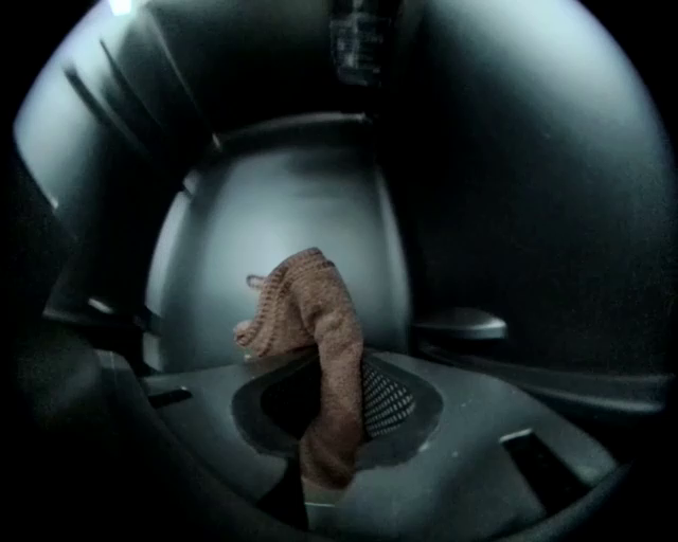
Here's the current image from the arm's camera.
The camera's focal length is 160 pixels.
the spot at <279, 190> depth: 16.2 centimetres.
the pale inner wall seen at <277, 223> depth: 15.1 centimetres.
the spot at <333, 320> depth: 9.2 centimetres.
the spot at <307, 152> depth: 17.7 centimetres.
the spot at <231, 188> depth: 16.9 centimetres.
the spot at <226, 353> depth: 12.0 centimetres.
